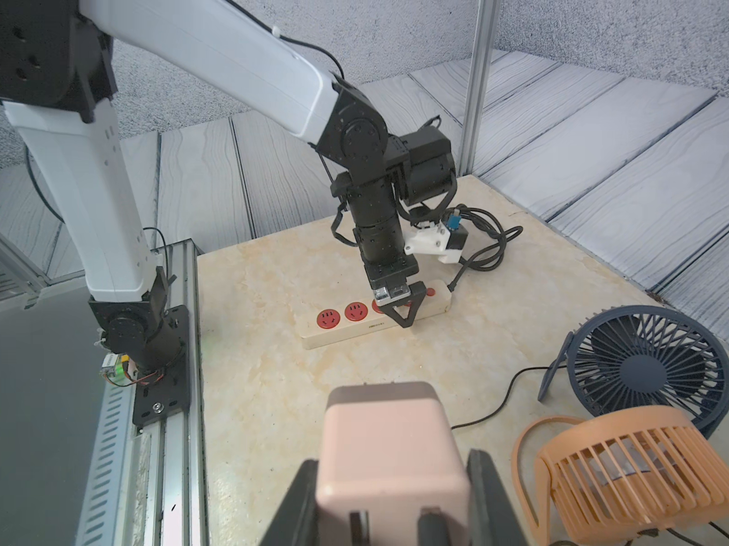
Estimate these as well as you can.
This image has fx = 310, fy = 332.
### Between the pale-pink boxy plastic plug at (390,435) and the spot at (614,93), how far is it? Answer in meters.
0.718 m.

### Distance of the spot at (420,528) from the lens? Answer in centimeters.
6.7 cm.

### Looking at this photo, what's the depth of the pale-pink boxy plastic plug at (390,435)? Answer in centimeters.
8.2 cm.

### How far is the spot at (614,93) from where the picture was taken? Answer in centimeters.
55.4 cm.

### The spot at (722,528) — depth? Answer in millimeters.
284 mm.

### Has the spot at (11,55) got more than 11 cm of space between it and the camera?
Yes.

